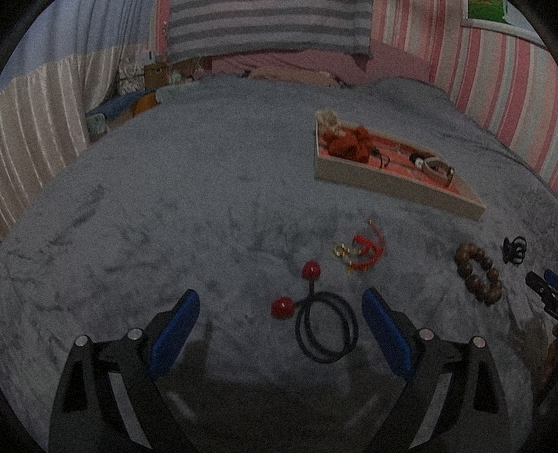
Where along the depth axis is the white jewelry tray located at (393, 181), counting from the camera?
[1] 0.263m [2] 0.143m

[1]

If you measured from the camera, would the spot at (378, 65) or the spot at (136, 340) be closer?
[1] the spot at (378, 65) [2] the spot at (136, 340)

[2]

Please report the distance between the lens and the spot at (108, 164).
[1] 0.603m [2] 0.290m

[2]

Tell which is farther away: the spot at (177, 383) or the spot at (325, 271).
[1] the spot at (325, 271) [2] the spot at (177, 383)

[1]

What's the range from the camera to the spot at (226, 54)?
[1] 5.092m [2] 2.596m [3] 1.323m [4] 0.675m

[3]

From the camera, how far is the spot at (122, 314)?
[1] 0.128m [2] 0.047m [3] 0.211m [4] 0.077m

[1]

